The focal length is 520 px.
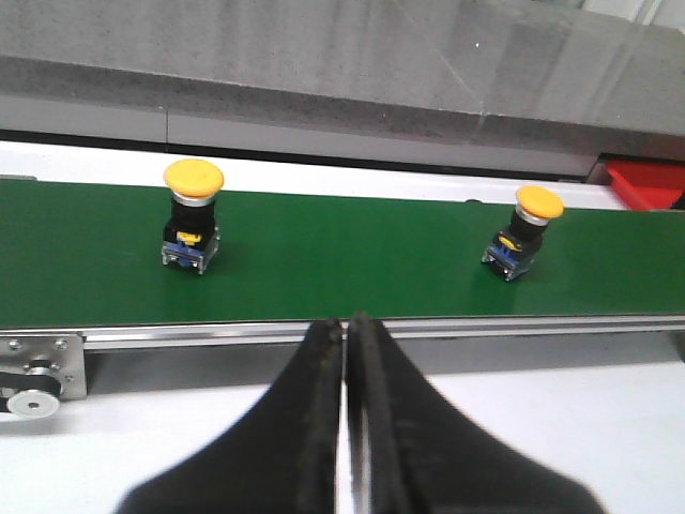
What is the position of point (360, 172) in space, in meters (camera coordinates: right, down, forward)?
(0.021, -0.076, 0.657)

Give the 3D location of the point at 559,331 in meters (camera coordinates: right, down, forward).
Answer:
(0.177, 0.080, 0.433)

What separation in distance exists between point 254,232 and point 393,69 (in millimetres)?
376

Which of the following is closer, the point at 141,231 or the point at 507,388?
the point at 141,231

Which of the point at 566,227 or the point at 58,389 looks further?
the point at 566,227

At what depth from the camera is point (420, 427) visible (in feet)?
0.238

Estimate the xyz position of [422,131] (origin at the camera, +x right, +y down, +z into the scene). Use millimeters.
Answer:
(97, -126, 647)

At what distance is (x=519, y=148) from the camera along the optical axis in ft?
2.302

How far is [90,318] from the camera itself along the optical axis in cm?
32.8

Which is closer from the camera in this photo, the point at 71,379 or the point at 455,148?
the point at 71,379

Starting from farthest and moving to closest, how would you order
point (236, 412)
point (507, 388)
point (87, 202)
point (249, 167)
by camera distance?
1. point (249, 167)
2. point (507, 388)
3. point (87, 202)
4. point (236, 412)

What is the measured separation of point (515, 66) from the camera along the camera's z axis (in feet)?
2.692

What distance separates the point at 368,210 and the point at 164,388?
22.5cm

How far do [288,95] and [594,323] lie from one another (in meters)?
0.379

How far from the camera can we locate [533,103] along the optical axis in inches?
27.90

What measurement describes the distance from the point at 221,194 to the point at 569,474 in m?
0.353

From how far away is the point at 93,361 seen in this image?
1.260 ft

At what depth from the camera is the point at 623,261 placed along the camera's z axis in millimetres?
496

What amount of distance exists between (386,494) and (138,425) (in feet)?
1.105

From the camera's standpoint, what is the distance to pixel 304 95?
584mm

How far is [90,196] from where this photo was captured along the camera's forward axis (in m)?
0.417

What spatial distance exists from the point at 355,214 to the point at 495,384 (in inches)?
7.40

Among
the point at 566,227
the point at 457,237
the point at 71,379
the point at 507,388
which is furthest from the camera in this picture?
the point at 566,227
